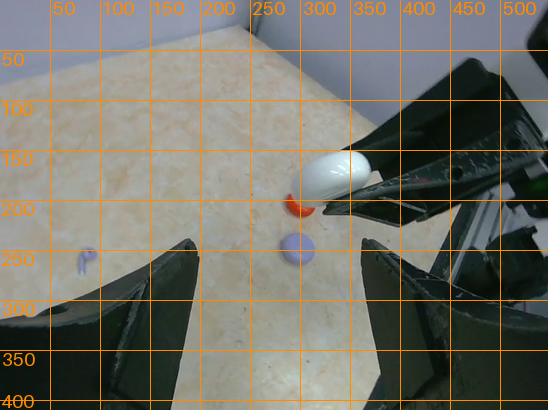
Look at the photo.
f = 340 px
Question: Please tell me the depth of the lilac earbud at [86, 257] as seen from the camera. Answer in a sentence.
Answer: In camera coordinates, the lilac earbud at [86, 257] has a depth of 15.6 inches.

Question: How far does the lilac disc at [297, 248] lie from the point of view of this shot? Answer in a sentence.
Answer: The lilac disc at [297, 248] lies at roughly 19.1 inches from the camera.

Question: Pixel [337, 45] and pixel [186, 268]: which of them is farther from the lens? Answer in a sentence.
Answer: As for pixel [337, 45] and pixel [186, 268], the farther away is pixel [337, 45].

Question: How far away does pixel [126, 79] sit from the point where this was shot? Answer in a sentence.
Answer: By my estimate, pixel [126, 79] is 24.1 inches from the camera.

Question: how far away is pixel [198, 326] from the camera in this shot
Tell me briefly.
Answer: The camera sees pixel [198, 326] at a depth of 15.7 inches.

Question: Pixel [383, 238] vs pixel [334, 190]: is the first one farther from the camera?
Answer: Yes.

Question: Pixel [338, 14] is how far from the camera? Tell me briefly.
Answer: Pixel [338, 14] lies at roughly 30.0 inches from the camera.

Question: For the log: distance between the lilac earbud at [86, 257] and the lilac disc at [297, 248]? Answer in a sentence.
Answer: A string stretched from the lilac earbud at [86, 257] to the lilac disc at [297, 248] would measure 10.7 inches.

